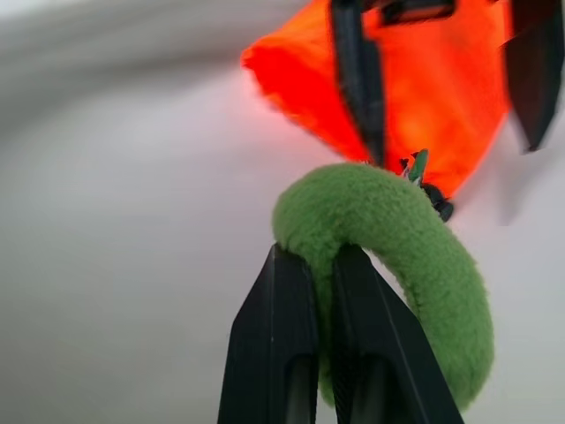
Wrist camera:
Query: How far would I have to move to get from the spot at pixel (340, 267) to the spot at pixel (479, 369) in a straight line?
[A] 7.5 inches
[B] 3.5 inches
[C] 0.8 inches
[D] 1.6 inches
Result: D
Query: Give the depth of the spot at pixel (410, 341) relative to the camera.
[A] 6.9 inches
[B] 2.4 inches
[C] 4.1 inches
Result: B
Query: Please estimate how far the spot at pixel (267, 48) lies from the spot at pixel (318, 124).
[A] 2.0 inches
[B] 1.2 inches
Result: A
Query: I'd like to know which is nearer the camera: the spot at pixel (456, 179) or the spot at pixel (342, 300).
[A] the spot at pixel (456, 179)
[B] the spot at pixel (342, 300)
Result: B
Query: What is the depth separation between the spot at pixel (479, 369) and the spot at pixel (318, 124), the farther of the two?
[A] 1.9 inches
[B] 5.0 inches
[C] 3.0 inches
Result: B
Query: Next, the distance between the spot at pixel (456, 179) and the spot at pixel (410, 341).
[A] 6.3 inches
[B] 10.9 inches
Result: A
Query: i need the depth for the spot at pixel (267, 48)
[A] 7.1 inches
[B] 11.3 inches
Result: A
